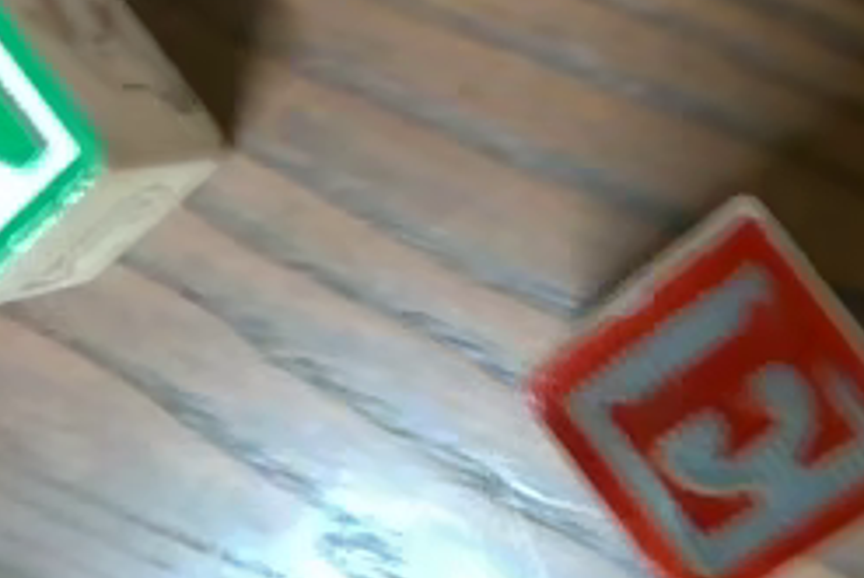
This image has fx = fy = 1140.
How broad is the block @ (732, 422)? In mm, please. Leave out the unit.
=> 29
